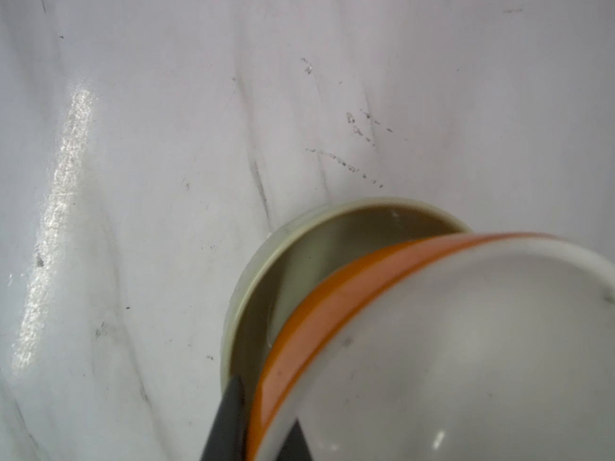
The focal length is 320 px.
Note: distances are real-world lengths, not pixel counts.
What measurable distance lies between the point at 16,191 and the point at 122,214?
0.05 metres

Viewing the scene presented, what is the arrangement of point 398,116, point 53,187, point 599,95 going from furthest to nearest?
point 599,95, point 398,116, point 53,187

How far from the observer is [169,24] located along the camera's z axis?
14.2 centimetres

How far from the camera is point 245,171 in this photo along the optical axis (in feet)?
0.53

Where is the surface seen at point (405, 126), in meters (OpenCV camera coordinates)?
(0.054, -0.056, 0.190)

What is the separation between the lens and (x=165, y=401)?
16.4 cm

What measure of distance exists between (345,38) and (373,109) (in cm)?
3.8

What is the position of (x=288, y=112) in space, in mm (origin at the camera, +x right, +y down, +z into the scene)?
(-11, -59, 167)

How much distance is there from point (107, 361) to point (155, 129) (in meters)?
0.11

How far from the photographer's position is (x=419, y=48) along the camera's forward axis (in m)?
0.19

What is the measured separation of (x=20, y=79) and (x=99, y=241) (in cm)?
7.9

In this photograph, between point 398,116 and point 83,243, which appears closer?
point 83,243

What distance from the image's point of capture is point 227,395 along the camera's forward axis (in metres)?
0.08

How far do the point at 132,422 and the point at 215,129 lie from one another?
15.1 cm

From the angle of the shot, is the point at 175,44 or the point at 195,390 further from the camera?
the point at 195,390

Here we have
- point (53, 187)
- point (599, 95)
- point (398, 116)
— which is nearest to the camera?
point (53, 187)

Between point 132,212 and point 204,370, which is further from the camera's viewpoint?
point 204,370

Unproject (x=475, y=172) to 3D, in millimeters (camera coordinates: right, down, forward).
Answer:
(97, -33, 208)

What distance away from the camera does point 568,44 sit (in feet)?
0.71

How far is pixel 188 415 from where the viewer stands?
168 mm

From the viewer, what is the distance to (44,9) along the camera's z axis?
0.12m

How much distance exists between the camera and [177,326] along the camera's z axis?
6.32 inches

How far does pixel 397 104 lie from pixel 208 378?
0.578ft
